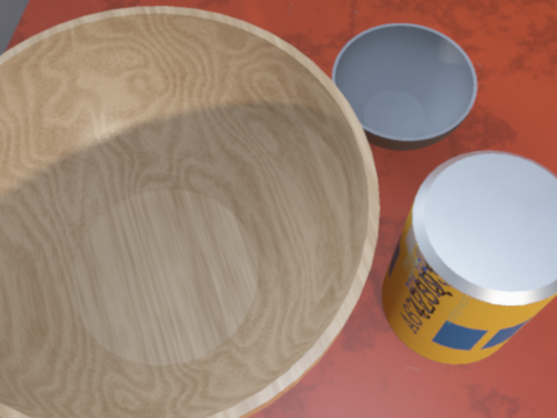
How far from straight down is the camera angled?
~26°

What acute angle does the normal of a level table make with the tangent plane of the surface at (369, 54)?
~26°

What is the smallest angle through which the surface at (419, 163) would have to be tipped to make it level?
~0°

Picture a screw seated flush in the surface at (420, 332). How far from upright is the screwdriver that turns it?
~90°

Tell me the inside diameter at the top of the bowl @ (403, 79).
~8cm

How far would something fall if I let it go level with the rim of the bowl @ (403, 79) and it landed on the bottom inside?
~4cm

